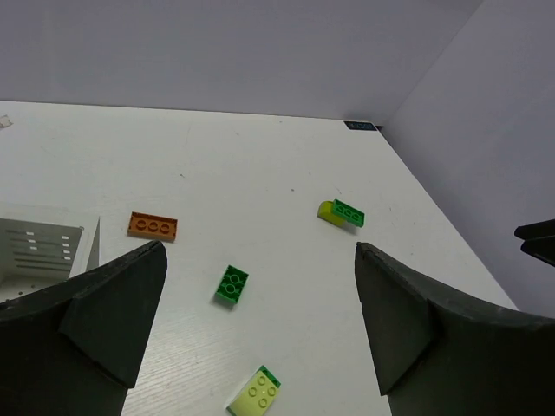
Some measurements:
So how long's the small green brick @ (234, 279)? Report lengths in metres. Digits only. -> 0.045
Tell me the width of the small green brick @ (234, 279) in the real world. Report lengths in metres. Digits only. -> 0.031
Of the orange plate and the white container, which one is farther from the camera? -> orange plate
